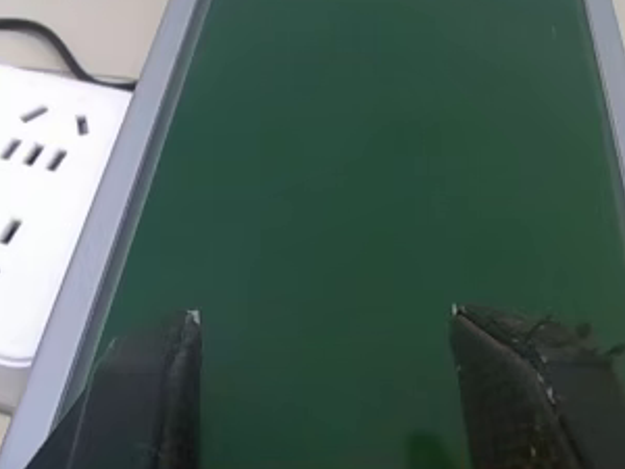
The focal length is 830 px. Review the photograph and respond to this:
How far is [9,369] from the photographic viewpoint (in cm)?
16.7

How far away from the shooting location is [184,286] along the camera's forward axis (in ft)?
0.482

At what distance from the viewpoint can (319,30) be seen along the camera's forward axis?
0.199 m

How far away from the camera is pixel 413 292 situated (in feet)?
0.484

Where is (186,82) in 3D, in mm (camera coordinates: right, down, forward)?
(-29, -35, 187)

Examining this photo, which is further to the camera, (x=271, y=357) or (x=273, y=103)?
(x=273, y=103)

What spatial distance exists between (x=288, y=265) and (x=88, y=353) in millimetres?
39

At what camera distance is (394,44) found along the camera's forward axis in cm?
19.6

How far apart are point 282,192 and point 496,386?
0.080 metres

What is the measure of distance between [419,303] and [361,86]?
0.198 feet

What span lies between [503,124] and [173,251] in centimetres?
7.7

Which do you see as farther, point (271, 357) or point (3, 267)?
point (3, 267)

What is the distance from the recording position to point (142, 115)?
7.14 inches

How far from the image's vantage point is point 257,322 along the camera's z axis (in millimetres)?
140

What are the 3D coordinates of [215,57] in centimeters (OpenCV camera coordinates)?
(-2.3, -4.1, 19.3)

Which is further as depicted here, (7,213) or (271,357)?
(7,213)

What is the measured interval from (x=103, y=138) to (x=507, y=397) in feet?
0.491

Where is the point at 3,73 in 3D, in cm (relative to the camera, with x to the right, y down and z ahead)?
(-8.8, -4.5, 22.9)

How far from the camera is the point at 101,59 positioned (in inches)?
11.09

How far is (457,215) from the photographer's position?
0.161 metres

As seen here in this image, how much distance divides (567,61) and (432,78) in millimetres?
33
